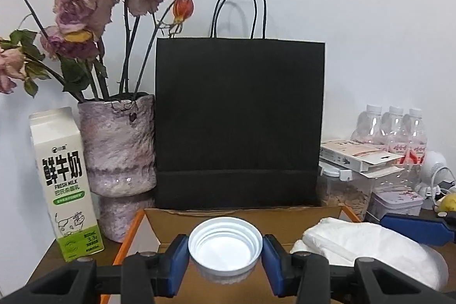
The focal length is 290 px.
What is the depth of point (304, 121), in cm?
42.0
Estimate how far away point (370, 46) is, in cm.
50.4
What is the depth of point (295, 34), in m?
0.49
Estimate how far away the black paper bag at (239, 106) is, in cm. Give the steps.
True size ≈ 25.8 cm
Opposite edges: (238, 207), (240, 39)
Apparent size = √((240 − 238)² + (207 − 39)²) = 168 px
Distance from the camera = focal length × true size / apparent size = 290 × 25.8 / 168 = 44.5 cm
